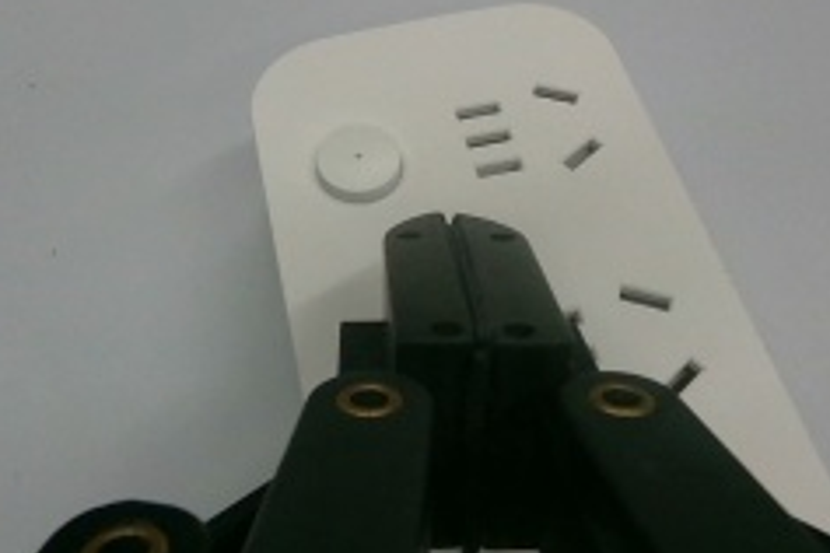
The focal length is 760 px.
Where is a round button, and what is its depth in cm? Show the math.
Position in the image: (355, 159)
Edges: (316, 164), (400, 164)
Apparent span = 400 − 316 = 84 px
True span ≈ 1.4 cm
Depth = focal length × true span ÷ apparent span = 760 × 1.4 ÷ 84 = 12.7 cm
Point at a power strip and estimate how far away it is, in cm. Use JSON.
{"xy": [471, 113], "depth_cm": 13.3}
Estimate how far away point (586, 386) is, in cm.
7.9
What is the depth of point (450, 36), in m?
0.141
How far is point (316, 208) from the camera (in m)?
0.125
